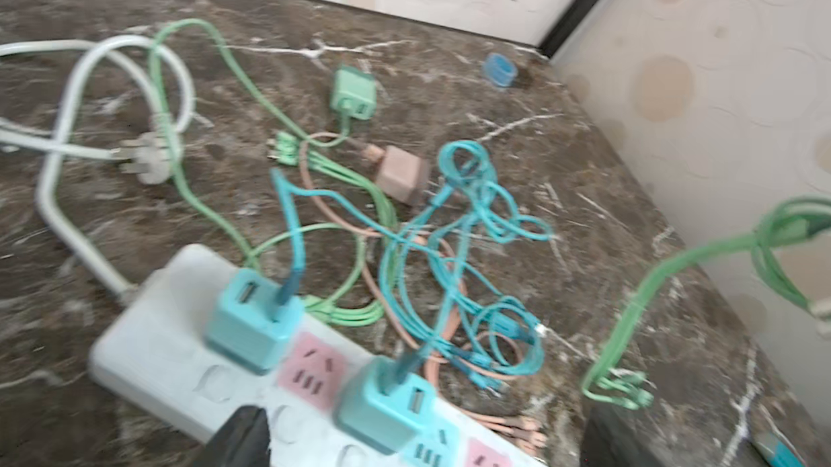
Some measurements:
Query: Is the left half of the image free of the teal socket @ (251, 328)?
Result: no
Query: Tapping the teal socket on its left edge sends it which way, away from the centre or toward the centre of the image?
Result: toward the centre
